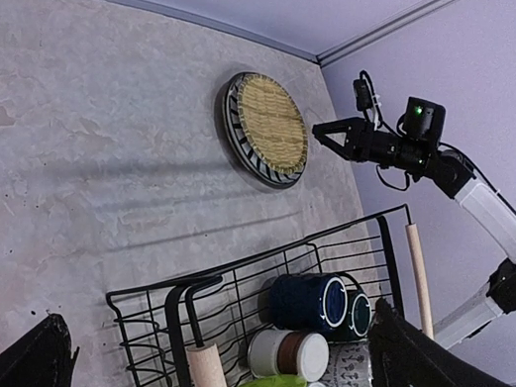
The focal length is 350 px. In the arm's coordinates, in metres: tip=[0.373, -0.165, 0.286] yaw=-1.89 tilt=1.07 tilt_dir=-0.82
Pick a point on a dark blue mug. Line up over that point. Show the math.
Dark blue mug: pixel (304, 301)
Spot straight below the gripper: (26, 305)
Error right in the image ≈ 0.327 m
Error up in the image ≈ 0.012 m
Image right, in the arm's axes = (cos(yaw), sin(yaw)) = (cos(-1.89), sin(-1.89)) = (-0.314, -0.949)
Image up, in the arm's axes = (-sin(yaw), cos(yaw)) = (0.949, -0.314)
Move = error right × image right + error up × image up = 0.327 × (-0.314, -0.949) + 0.012 × (0.949, -0.314) = (-0.091, -0.314) m
Goal = tip + move = (0.373, -0.165) + (-0.091, -0.314) = (0.282, -0.479) m
Length of the move = √((-0.091)² + (-0.314)²) = 0.327 m
Lined up before the move (within 0.02 m)? 0.327 ≥ 0.02, so no
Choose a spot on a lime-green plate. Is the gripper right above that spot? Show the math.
Lime-green plate: pixel (279, 385)
Spot straight below the gripper: (26, 305)
Error right in the image ≈ 0.257 m
Error up in the image ≈ -0.088 m
Image right, in the arm's axes = (cos(yaw), sin(yaw)) = (cos(-1.89), sin(-1.89)) = (-0.314, -0.949)
Image up, in the arm's axes = (-sin(yaw), cos(yaw)) = (0.949, -0.314)
Move = error right × image right + error up × image up = 0.257 × (-0.314, -0.949) + (-0.088) × (0.949, -0.314) = (-0.164, -0.216) m
Goal = tip + move = (0.373, -0.165) + (-0.164, -0.216) = (0.209, -0.381) m
Length of the move = √((-0.164)² + (-0.216)²) = 0.271 m
Lined up (within 0.02 m)? 0.271 ≥ 0.02, so no
